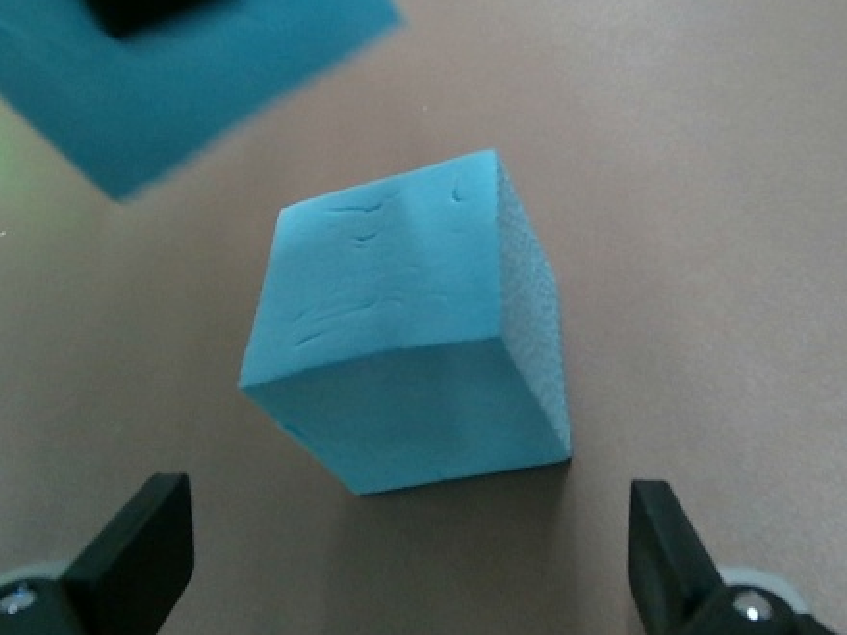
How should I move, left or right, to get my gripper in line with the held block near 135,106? Left.
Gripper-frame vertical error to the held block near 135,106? 85 mm up.
